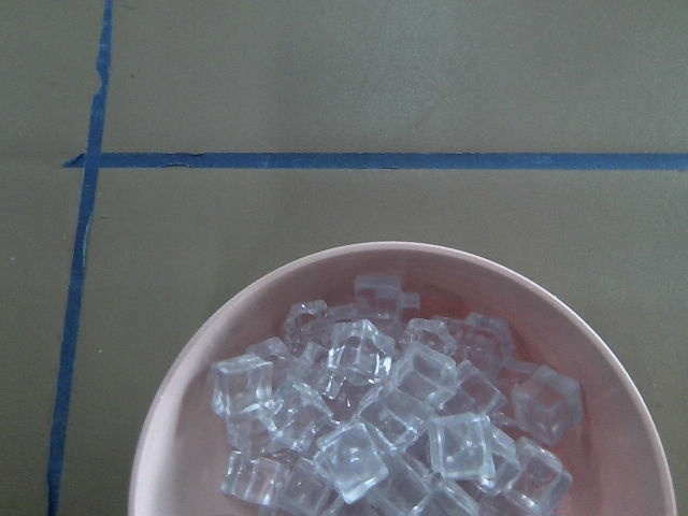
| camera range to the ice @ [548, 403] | 21.7 cm. |
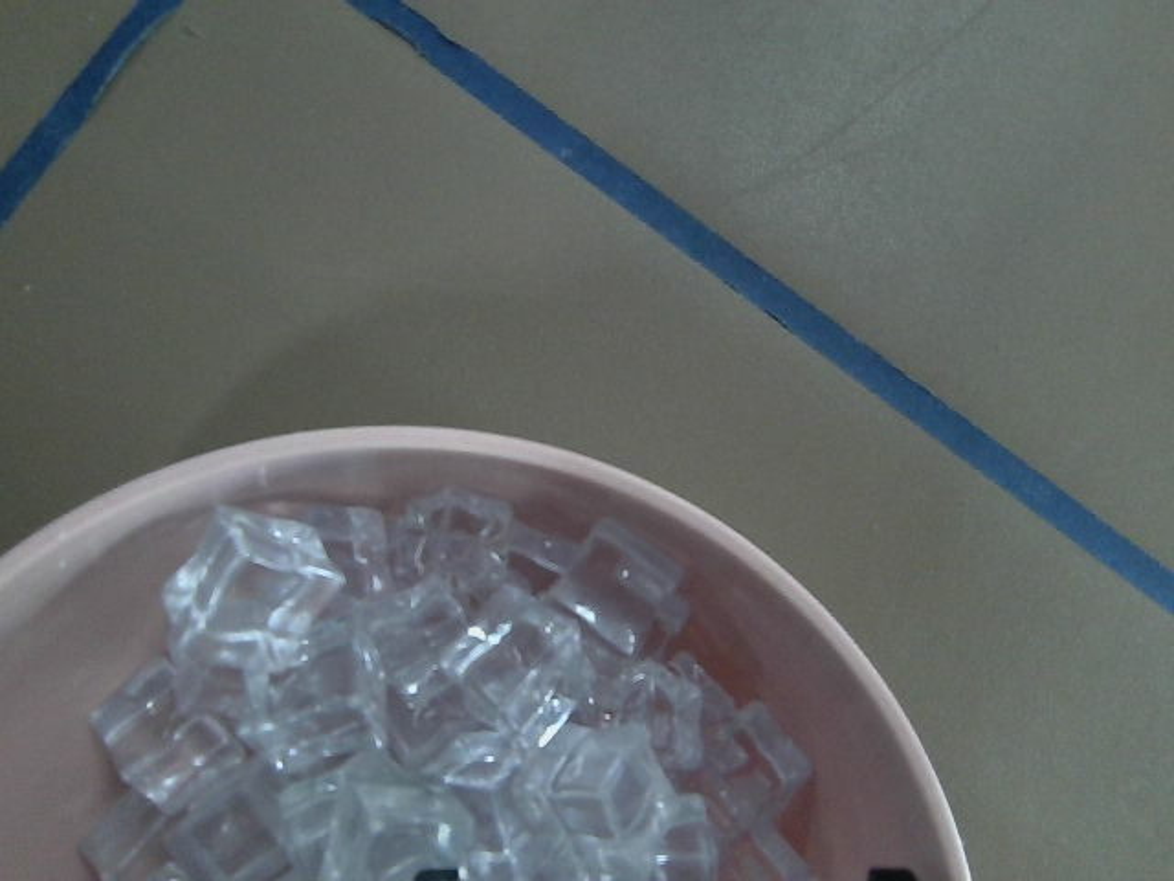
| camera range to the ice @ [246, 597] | 16.6 cm. |
